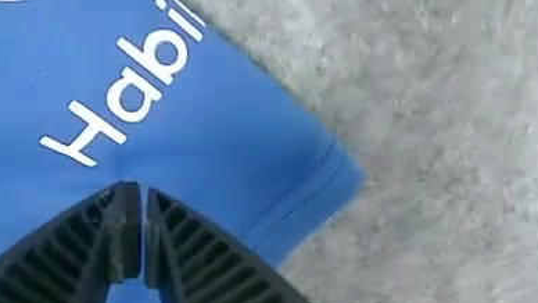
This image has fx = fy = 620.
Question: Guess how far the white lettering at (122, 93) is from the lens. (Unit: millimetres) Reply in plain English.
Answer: In this image, the depth of the white lettering at (122, 93) is roughly 196 mm.

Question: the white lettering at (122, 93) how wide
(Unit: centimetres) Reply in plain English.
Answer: The real width of the white lettering at (122, 93) is roughly 1.5 cm.

